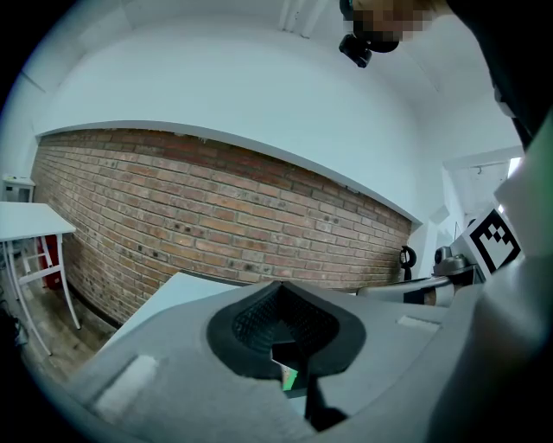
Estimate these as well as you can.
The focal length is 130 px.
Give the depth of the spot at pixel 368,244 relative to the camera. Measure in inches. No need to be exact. It's roughly 32 inches from the lens.
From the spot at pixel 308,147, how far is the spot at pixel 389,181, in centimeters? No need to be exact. ~62 centimeters
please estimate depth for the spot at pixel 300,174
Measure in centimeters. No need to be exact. About 68 centimeters from the camera.
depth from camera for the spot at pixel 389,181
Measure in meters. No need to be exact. Looks like 0.70 meters.
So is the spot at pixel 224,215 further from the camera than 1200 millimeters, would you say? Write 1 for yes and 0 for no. 0
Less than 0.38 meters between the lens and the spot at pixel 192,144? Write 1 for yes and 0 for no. 0
